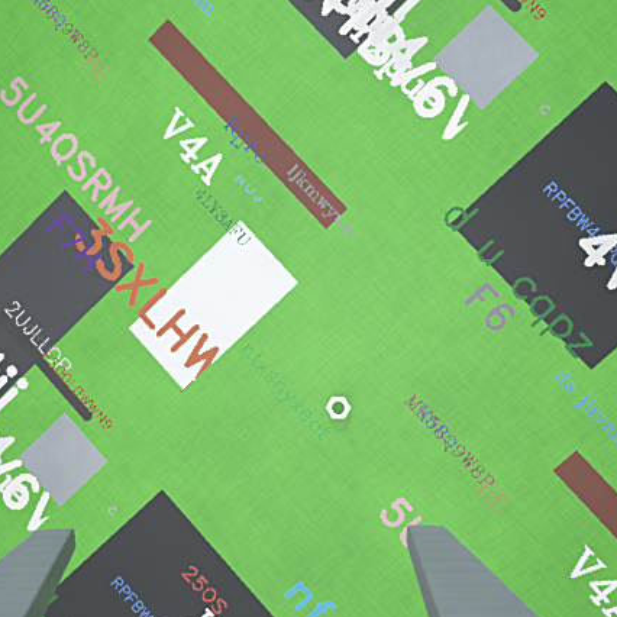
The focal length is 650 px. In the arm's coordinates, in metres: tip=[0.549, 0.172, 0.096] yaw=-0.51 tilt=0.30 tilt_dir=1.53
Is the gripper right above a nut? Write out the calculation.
Nut: pixel (338, 414)
Spot straight below the gripper: (320, 399)
Gap right in the image ≈ 0.008 m
Gap up in the image ≈ -0.007 m
Image right, in the arm's axes = (cos(yaw), sin(yaw)) = (cos(-0.51), sin(-0.51)) = (0.873, -0.488)
Image up, in the arm's axes = (-sin(yaw), cos(yaw)) = (0.488, 0.873)
Move = gap right * image right + gap up * image up = 0.008 * (0.873, -0.488) + (-0.007) * (0.488, 0.873) = (0.004, -0.010) m
New position = tip + move = (0.549, 0.172) + (0.004, -0.010) = (0.553, 0.162) m
Length of the move = sqrt(0.004^2 + (-0.010)^2) = 0.011 m
Lined up (within 0.02 m)? 0.011 < 0.02, so yes
